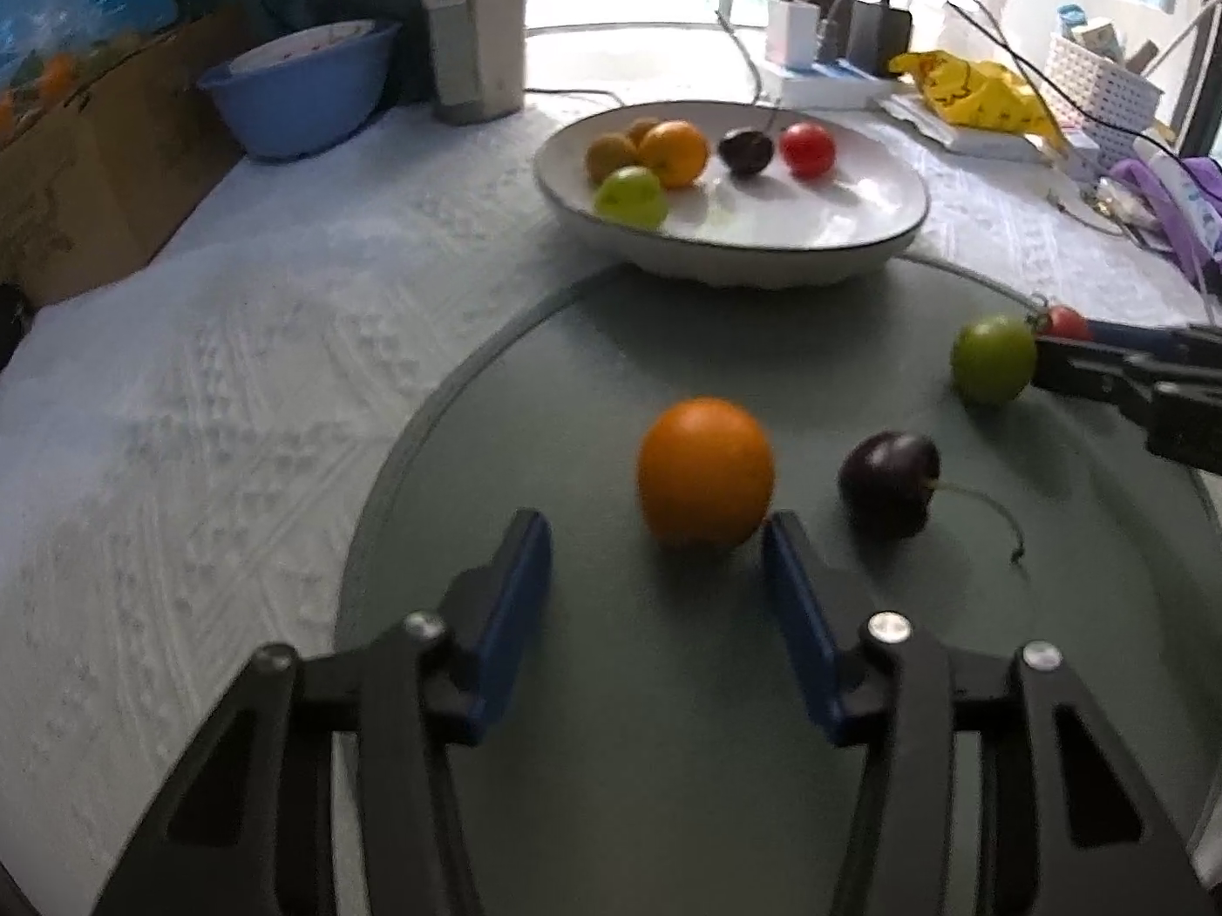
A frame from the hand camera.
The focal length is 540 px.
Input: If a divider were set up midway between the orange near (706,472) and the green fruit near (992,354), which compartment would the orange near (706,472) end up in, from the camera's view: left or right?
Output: left
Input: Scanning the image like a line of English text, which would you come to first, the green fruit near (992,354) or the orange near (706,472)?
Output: the orange
